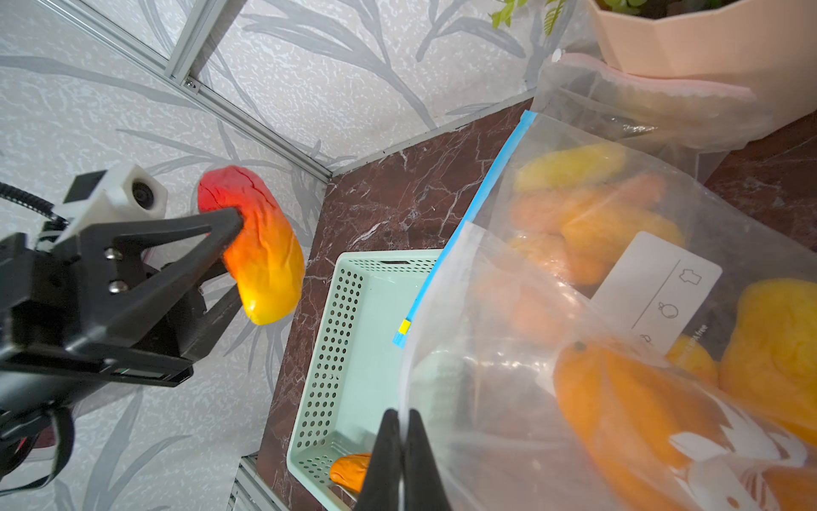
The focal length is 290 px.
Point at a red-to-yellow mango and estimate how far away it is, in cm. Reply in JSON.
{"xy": [261, 251], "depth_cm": 15.3}
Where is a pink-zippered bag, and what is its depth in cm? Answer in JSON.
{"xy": [663, 85], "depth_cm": 22.9}
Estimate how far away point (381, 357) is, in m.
0.50
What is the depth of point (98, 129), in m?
0.54
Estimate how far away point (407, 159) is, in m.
0.63
